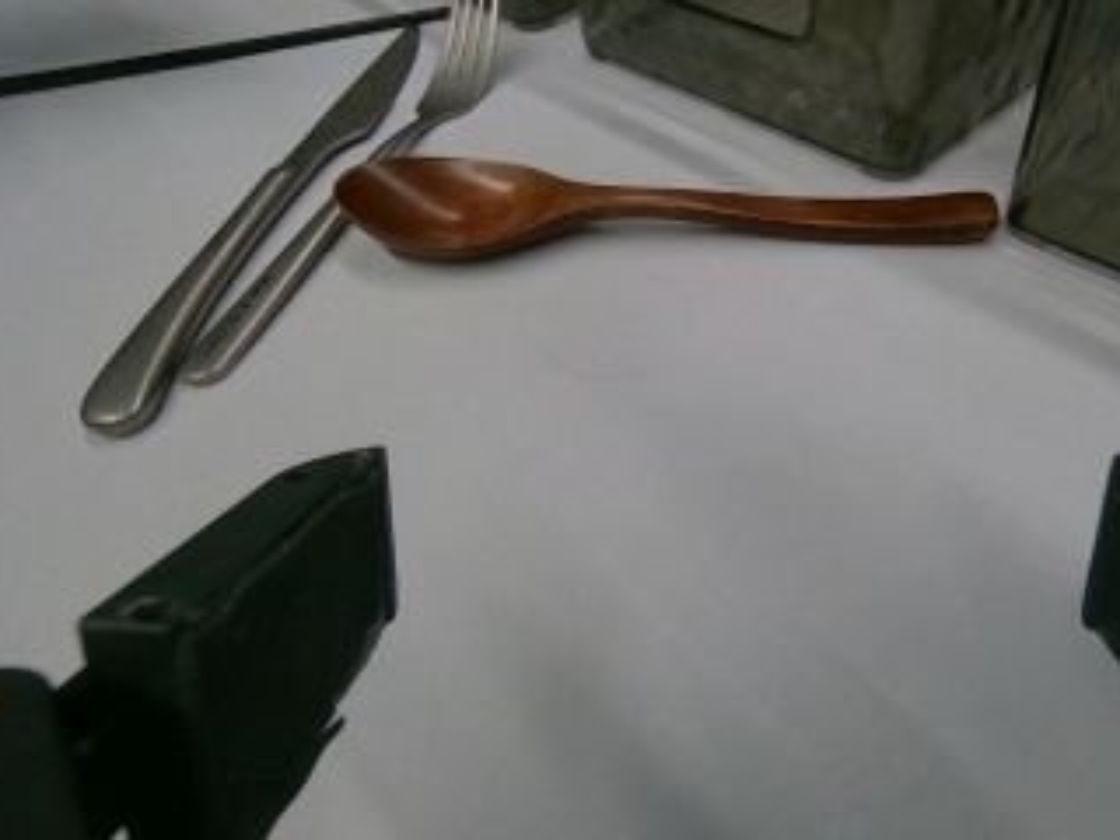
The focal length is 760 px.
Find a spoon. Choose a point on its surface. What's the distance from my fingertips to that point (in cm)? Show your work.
Where the fingertips would meet: at (720, 464), depth ≈ 11.2 cm
Spoon: at (446, 208), depth ≈ 21.1 cm
Forward = object depth - fingertip depth = 21.1 - 11.2 = 9.9 cm
Right of the fingertips ≈ -6.8 cm
Down from the fingertips ≈ -6.5 cm
Straight-line distance = √(forward² + right² + down²) = √(9.9² + (-6.8)² + (-6.5)²) = 13.7 cm
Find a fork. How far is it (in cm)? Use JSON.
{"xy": [467, 47], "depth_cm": 30.4}
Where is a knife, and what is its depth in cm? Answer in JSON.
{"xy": [124, 400], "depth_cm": 18.9}
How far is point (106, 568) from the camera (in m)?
0.161
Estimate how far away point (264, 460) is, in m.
0.176
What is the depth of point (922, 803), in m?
0.116
